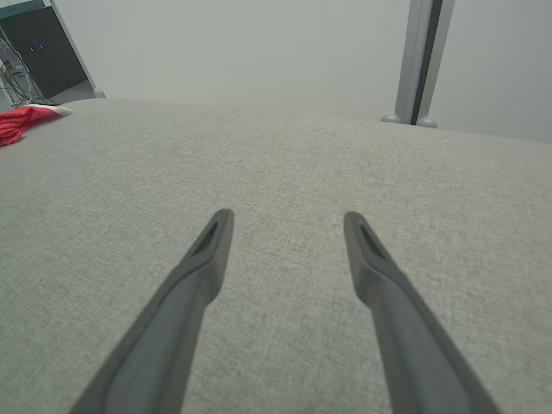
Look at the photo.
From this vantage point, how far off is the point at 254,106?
About 70.2 centimeters from the camera.
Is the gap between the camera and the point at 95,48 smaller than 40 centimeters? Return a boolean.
False
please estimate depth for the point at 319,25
It's 51.3 centimeters away.
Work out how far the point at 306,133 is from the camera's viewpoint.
It's roughly 29.6 centimeters from the lens.
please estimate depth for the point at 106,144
32.5 centimeters, roughly.
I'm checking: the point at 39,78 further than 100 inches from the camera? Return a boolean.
False
